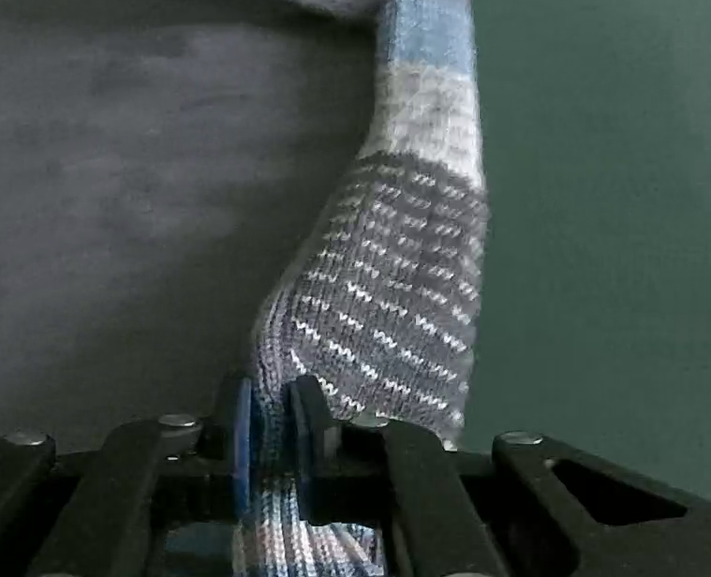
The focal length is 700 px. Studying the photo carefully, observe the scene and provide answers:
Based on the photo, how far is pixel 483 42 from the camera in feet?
1.05

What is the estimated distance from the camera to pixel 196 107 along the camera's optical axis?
286 mm

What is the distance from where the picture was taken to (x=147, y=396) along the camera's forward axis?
19.7 centimetres

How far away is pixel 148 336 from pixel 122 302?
19 mm

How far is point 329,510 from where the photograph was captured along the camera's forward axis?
0.306 ft

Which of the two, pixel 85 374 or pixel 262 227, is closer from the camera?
pixel 85 374

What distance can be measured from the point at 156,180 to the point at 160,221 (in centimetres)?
2.3

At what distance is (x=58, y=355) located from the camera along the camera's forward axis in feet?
0.68

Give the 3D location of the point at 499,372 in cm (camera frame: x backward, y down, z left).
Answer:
(-20.4, 2.5, -4.3)

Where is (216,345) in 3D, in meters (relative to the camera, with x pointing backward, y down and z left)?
(-0.209, 0.017, 0.042)

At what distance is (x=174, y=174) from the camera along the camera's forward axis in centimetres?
25.9

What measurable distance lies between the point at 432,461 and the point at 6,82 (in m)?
0.32

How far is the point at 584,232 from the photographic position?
0.24 metres

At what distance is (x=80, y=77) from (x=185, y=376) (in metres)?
0.19

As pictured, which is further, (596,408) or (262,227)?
(262,227)

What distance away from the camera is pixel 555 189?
252 millimetres

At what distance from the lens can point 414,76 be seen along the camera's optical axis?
24.6cm

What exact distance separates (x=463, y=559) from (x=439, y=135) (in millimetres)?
179

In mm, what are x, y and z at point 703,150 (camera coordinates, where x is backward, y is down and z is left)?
(-263, -54, -147)

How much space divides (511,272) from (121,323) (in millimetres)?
128
